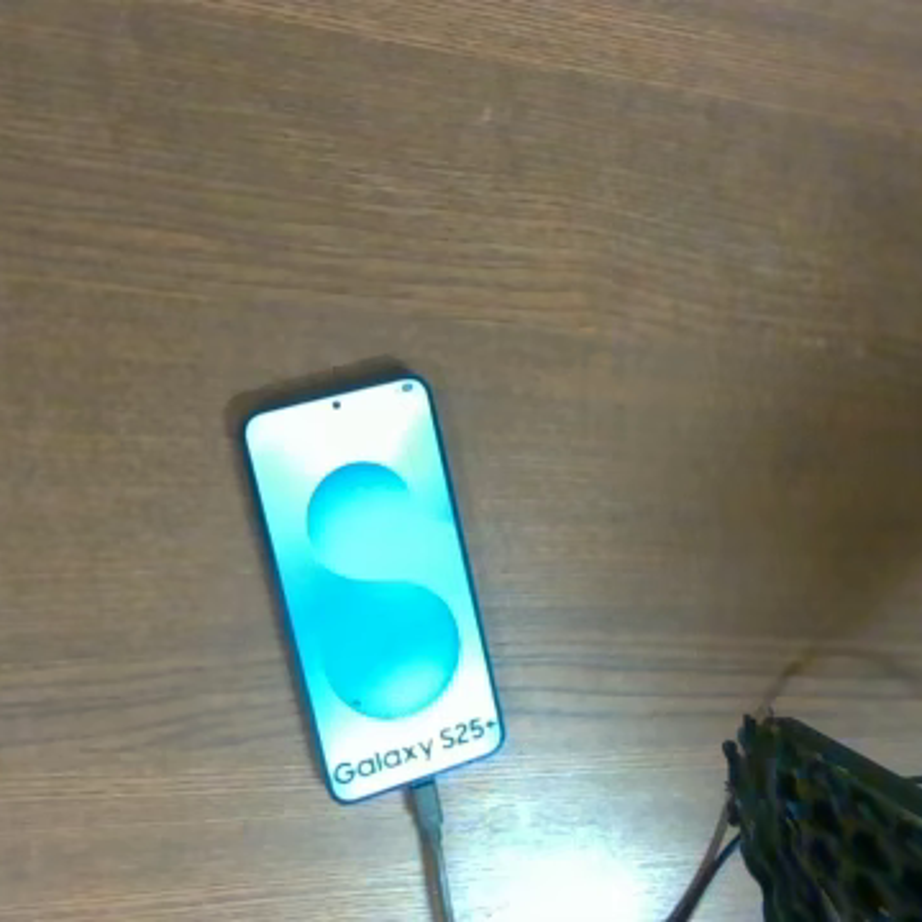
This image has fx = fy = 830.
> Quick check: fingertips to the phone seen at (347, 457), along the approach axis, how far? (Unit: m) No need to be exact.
0.21 m
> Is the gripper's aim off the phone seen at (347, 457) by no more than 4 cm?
no
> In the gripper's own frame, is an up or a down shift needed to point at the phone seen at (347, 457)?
down
